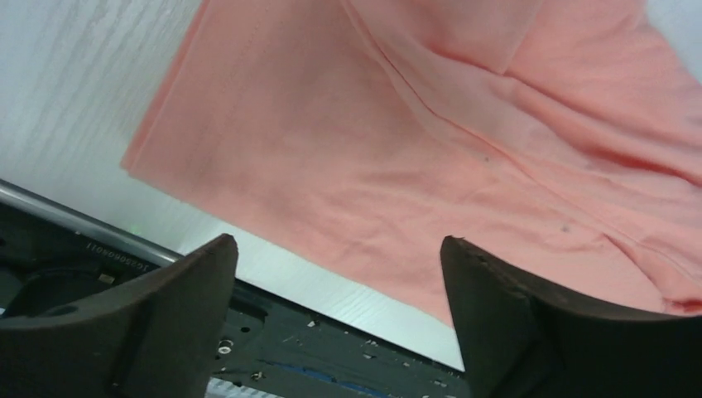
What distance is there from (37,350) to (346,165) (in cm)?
14.7

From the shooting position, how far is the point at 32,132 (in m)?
0.16

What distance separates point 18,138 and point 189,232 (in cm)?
8.5

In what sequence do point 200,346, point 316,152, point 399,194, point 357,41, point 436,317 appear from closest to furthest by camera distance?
point 200,346 < point 357,41 < point 316,152 < point 399,194 < point 436,317

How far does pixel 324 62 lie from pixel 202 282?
102 millimetres

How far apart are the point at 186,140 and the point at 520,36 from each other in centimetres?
16.0

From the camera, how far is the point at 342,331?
270 mm

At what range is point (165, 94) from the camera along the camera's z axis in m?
0.15

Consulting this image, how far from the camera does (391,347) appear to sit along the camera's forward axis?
294mm

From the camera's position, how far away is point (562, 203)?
221 mm

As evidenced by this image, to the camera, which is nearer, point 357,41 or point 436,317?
point 357,41

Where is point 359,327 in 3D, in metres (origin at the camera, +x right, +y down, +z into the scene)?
(0.007, 0.097, 0.271)

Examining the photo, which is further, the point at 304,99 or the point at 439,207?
the point at 439,207

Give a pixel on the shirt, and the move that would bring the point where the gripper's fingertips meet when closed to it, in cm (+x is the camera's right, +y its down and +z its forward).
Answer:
[372, 124], offset (1.4, -5.5, 2.6)

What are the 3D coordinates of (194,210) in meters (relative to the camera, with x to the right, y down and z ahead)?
(-0.084, 0.006, 0.191)

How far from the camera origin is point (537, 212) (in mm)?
223

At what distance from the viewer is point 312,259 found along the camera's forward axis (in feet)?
0.73

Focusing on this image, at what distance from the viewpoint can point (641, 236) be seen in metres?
0.25
